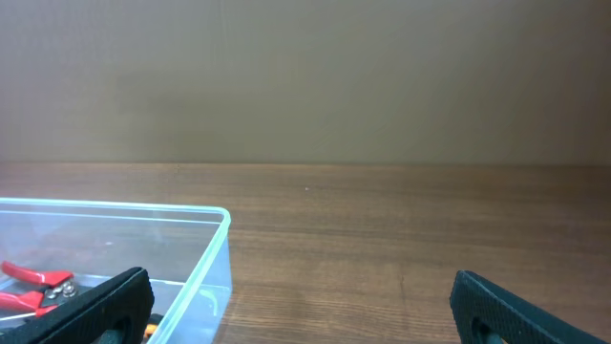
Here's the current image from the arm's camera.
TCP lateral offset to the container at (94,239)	Left by 0.24 meters
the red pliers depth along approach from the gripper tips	0.16 meters
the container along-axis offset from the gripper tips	0.21 meters
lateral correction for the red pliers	Left by 0.27 meters
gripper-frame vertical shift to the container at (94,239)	Down by 0.14 meters
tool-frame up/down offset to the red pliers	Down by 0.18 meters
